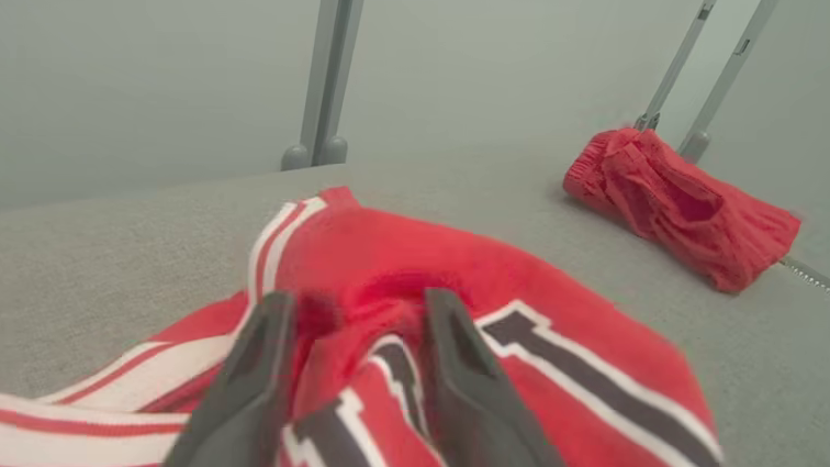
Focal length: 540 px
Q: Is the breadth of the red garment at pixel (726, 233) smaller than 0.04 meters? Reply YES or NO.
A: NO
Q: Can you estimate how long the red garment at pixel (726, 233) is?
A: 0.150 meters
Q: What's the z-distance of the red garment at pixel (726, 233) from the camera?
A: 0.350 meters
